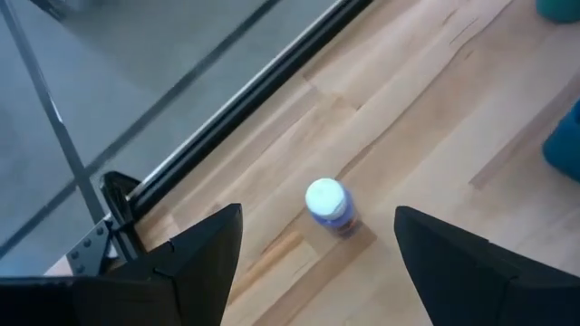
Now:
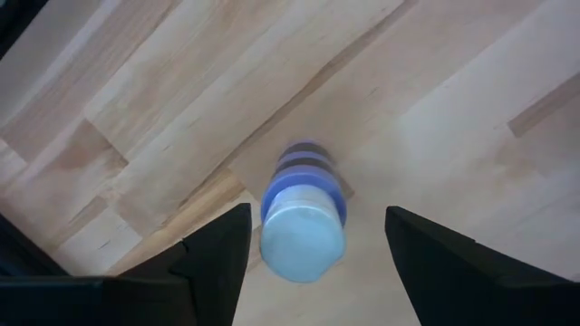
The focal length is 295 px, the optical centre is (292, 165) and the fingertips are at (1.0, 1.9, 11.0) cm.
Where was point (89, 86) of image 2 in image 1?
[223, 183]
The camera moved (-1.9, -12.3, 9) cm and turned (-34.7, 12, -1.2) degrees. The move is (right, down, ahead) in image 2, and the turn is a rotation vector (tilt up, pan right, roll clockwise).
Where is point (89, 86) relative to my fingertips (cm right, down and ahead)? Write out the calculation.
Same point in image 1: (223, 183)
Lens distortion: small
With the camera's turn undone = (223, 183) rotated by (34.7, -12, 1.2) degrees = (134, -25)
Parallax in y = -25 - 86 = -111 px
Pixels from centre = -25 - 165 = -190 px
Depth = (focal length * move down - pixels from centre * move ahead) / parallax = (295 * (-12.3) - (-190) * 9) / (-111) = (-3628.5 - (-1710)) / (-111) = -1918.5 / (-111) = 17.3 cm
Right of the camera ~ -12.1 cm
Down from the camera ~ -4.7 cm
Offset = (right, down, depth) - fingertips = (-12.1, -4.7, 17.3) - (1.0, 1.9, 11.0) = (-13.1, -6.6, 6.3) cm
Would the fingertips close on that exact spot? no
